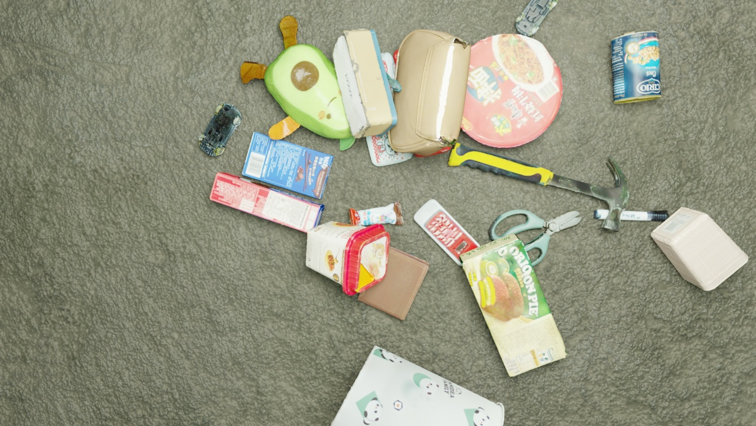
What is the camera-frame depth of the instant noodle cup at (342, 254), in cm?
97.9
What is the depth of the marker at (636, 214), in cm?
98.6
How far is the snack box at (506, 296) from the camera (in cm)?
98.8
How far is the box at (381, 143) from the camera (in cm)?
99.0
